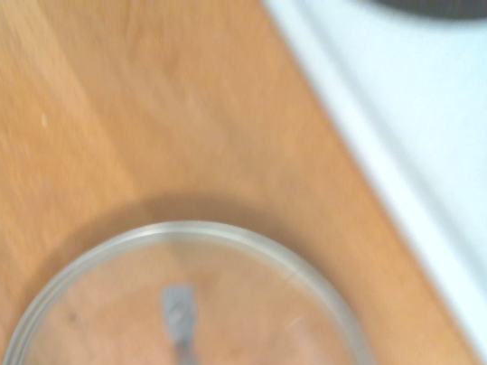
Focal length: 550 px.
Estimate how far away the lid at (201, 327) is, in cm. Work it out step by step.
Real size ≈ 15.3 cm
Opposite edges: (17, 327), (359, 327)
Size in the image = 359 - 17 = 342 px
Distance = focal length * real size / size in the image = 550 * 15.3 / 342 = 24.6 cm
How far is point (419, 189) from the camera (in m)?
0.270
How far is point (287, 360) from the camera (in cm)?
25.1
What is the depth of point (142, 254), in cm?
25.4
